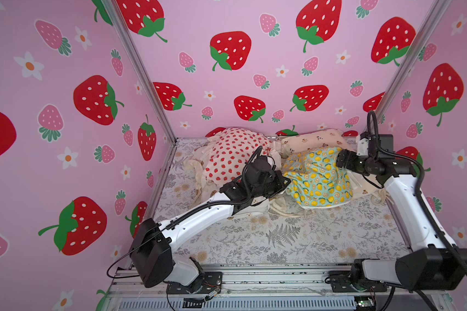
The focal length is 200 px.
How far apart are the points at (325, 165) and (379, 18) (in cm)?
61.9
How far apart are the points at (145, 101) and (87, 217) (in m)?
0.60
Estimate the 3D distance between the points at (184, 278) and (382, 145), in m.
0.70
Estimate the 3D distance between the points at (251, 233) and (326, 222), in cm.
34.1
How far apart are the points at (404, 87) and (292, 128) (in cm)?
59.0
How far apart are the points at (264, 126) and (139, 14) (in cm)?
75.5
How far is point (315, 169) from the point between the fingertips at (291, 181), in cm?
10.6
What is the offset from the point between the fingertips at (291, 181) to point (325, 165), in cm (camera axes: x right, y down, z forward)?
13.5, -5.8, 1.9
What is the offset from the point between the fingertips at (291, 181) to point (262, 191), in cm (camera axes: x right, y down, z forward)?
-10.9, 1.8, -11.7
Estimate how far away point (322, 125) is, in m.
1.23
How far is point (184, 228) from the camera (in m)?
0.45
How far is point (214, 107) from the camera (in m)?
1.13
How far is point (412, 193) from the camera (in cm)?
47.7
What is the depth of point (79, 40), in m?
0.62
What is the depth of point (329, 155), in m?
0.78
